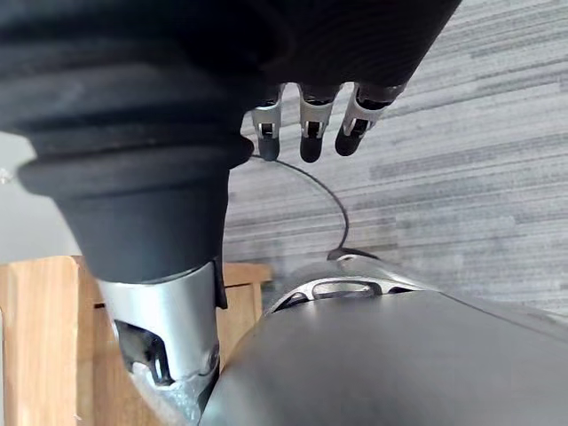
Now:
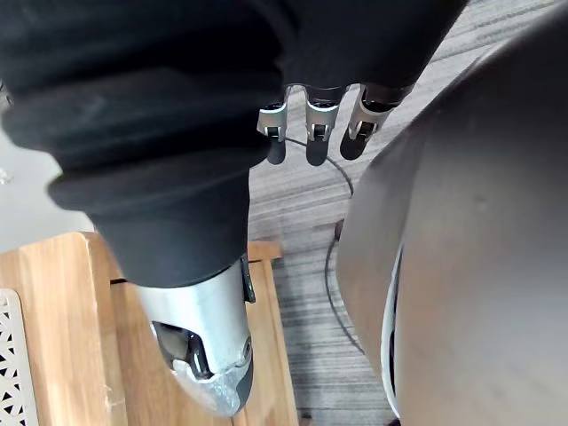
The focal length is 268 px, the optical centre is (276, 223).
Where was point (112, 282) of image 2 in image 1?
[95, 307]
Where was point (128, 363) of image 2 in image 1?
[102, 391]
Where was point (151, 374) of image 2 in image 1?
[124, 403]
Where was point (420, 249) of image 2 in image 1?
moved
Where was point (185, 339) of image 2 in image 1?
on the gripper
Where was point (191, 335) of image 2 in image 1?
on the gripper
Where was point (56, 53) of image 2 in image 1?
on the gripper
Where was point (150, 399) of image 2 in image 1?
out of view
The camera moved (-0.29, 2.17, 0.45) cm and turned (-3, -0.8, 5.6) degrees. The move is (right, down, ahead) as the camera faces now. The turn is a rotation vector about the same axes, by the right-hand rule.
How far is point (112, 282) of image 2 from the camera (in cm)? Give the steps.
Same point in image 1: (95, 307)
Lens distortion: small
Corrected for the turn = (95, 307) rotated by (3, 0.8, -5.6) degrees = (111, 308)
Disparity in y = 308 - 282 = 26 px
Pixels from centre = 308 - 223 = 85 px
Depth = (focal length × move down - pixels from centre × move ahead) / disparity = (268 × 2.17 - 85 × 0.45) / 26 = (581.56 - 38.25) / 26 = 543.31 / 26 = 20.9 cm
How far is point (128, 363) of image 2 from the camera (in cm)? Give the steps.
Same point in image 1: (102, 391)
Lens distortion: small
Corrected for the turn = (102, 391) rotated by (3, 0.8, -5.6) degrees = (128, 386)
Disparity in y = 386 - 363 = 23 px
Pixels from centre = 386 - 223 = 163 px
Depth = (focal length × move down - pixels from centre × move ahead) / disparity = (268 × 2.17 - 163 × 0.45) / 23 = (581.56 - 73.35) / 23 = 508.21 / 23 = 22.1 cm
